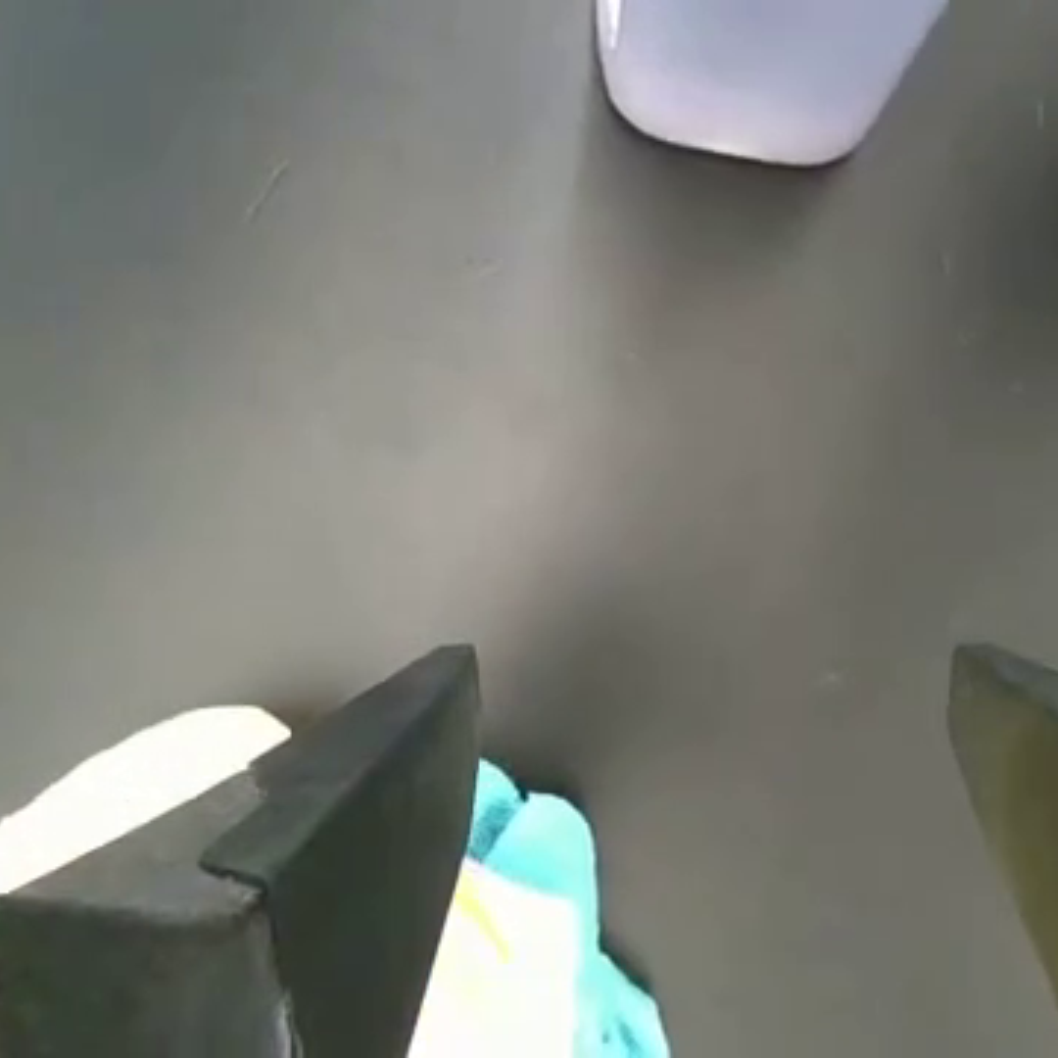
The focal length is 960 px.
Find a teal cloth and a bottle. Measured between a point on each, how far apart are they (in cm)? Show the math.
Teal cloth: at (533, 836), depth ≈ 23.9 cm
Bottle: at (747, 77), depth ≈ 24.0 cm
Difference across the image ≈ 19.9 cm
Depth difference = 24.0 - 23.9 = 0.1 cm
Straight-line distance = √(difference across the image² + depth difference²) = √(19.9² + 0.1²) = 19.9 cm
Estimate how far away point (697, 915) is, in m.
0.264
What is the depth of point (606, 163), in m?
0.280
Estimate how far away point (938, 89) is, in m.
0.288
